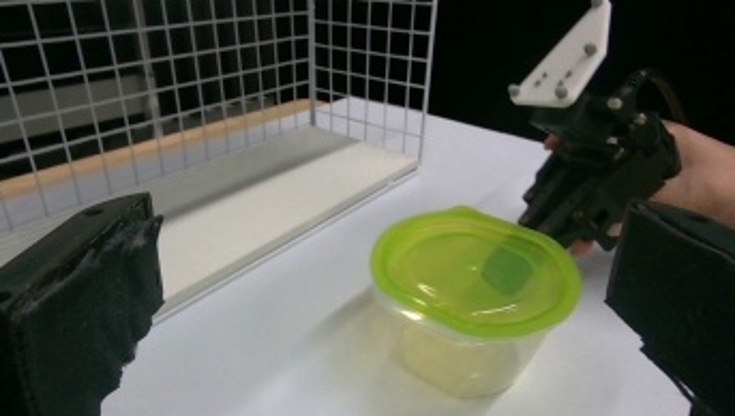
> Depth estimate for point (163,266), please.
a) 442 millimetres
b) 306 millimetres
b
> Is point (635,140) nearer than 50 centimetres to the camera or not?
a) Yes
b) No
a
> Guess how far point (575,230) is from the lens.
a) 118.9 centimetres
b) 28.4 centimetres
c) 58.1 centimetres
b
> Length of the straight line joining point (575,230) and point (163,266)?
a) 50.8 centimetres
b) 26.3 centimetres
b
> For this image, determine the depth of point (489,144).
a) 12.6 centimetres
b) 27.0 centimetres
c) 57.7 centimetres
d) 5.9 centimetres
c
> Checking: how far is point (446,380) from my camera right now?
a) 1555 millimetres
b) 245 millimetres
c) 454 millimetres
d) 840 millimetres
b
